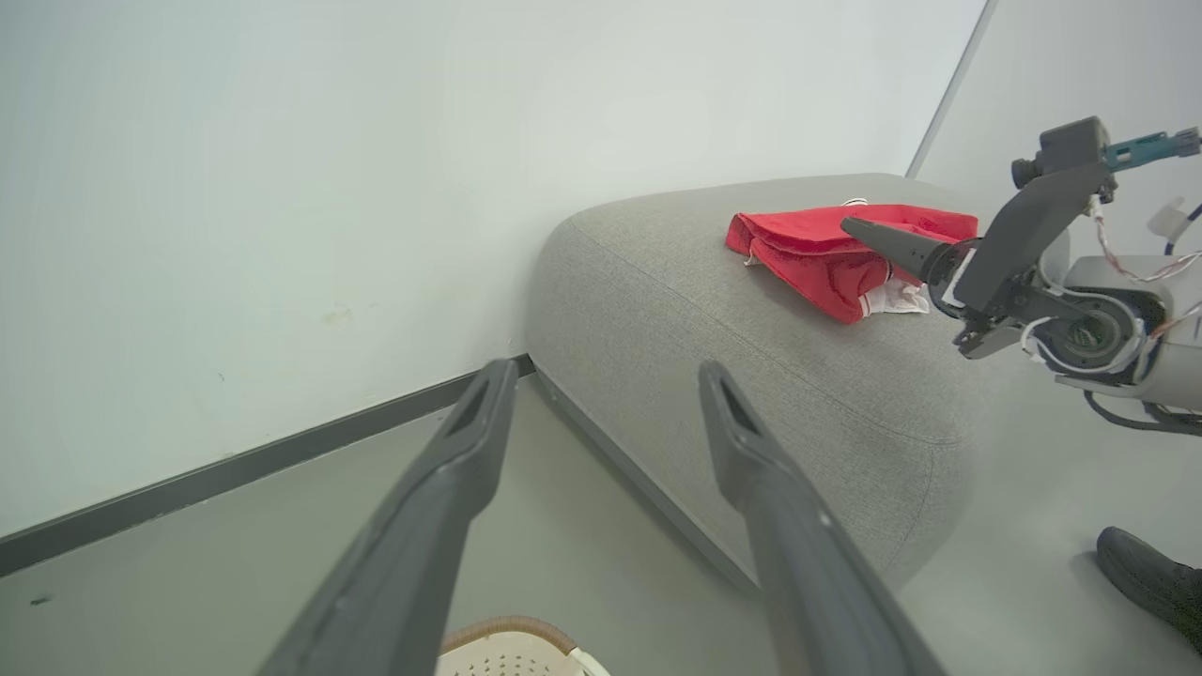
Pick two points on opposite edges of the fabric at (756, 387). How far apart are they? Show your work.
Real size ~ 48.9 cm
Edge pixels: (570, 398), (1000, 373)
Size in pixels = sqrt((1000 - 570)**2 + (398 - 373)**2) = 431 px
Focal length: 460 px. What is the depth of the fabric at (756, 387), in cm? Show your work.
Distance = focal length * real size / size in pixels = 460 * 48.9 / 431 = 52.2 cm
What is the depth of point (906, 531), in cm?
39.2
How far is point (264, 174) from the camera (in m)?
0.44
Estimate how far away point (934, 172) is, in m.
1.16
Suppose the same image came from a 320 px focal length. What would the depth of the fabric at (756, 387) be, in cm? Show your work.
Distance = focal length * real size / size in pixels = 320 * 48.9 / 431 = 36.3 cm
